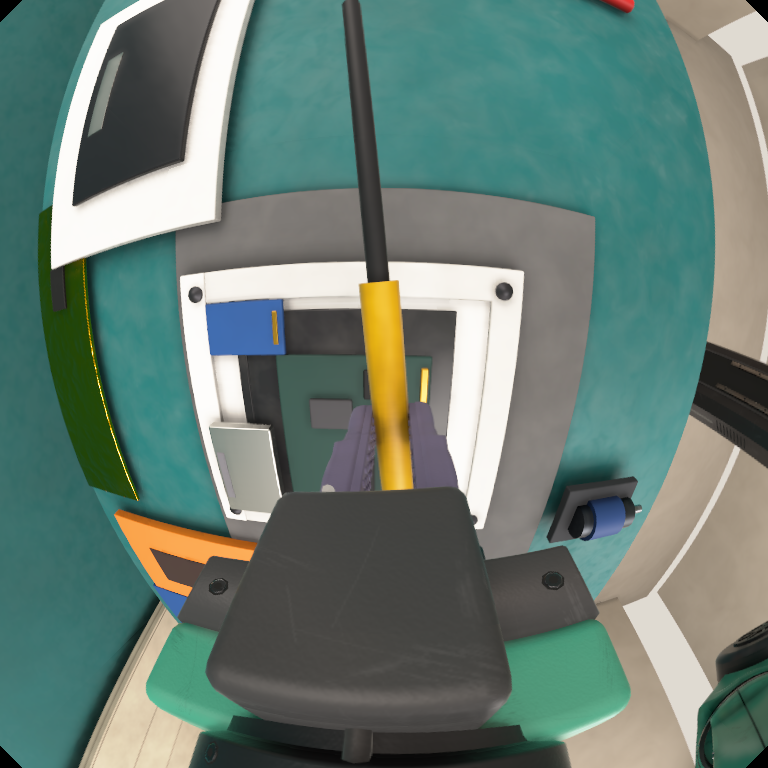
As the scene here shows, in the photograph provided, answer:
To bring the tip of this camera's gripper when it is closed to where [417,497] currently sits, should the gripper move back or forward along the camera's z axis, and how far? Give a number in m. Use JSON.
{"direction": "back", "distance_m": 0.122}

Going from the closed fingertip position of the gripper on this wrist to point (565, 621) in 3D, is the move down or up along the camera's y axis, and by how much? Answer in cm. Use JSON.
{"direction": "down", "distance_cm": 2.3}

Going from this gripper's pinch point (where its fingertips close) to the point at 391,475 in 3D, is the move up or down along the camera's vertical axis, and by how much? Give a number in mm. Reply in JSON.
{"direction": "down", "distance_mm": 30}

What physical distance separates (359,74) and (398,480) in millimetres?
204

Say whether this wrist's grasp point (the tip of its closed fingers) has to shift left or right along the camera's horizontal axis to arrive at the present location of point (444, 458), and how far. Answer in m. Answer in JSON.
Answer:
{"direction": "right", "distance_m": 0.017}

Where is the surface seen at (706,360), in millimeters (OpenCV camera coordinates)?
(766, -56, 475)

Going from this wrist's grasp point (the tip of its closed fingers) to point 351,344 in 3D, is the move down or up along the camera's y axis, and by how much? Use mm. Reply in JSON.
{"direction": "up", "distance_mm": 52}

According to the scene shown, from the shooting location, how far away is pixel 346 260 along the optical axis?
0.266 m

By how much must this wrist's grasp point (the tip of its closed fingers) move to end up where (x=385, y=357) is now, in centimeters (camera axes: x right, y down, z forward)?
(-0.4, -3.0, -2.8)

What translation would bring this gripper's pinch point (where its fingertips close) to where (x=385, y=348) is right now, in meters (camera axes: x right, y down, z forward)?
(-0.004, -0.033, -0.030)

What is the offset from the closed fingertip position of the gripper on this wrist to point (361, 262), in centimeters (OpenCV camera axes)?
(-2.3, -11.9, 8.2)

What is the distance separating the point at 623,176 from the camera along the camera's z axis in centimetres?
22.8

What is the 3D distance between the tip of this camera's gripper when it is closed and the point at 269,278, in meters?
0.174

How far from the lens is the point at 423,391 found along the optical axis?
0.279m

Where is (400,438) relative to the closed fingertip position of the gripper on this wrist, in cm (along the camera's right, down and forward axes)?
(0.4, 0.9, -1.4)

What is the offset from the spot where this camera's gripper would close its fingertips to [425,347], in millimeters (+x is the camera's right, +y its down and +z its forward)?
(32, -50, 106)

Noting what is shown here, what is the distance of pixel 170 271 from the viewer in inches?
10.85

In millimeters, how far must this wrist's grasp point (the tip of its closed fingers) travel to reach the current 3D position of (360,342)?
121

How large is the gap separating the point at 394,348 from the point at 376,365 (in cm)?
1.1
